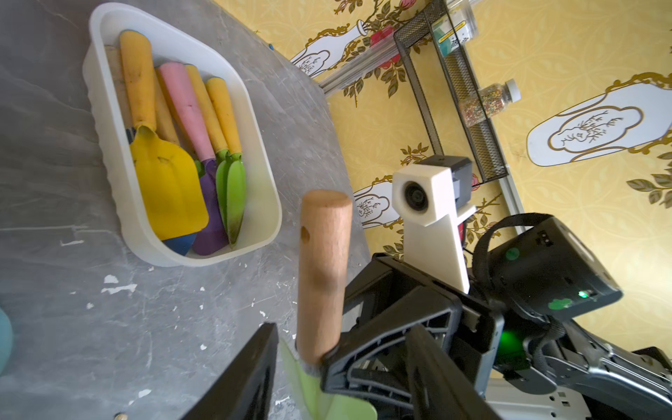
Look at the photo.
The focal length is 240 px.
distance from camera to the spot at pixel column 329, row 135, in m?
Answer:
Roughly 0.717 meters
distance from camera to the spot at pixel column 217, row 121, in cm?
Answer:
Roughly 29.4 centimeters
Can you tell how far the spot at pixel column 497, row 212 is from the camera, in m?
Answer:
Roughly 0.628 meters
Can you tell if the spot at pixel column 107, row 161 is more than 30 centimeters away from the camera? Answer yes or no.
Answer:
No
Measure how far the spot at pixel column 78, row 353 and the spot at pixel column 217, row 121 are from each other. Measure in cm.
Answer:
Roughly 23.9 centimeters
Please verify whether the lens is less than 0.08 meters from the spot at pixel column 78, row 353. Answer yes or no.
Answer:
No
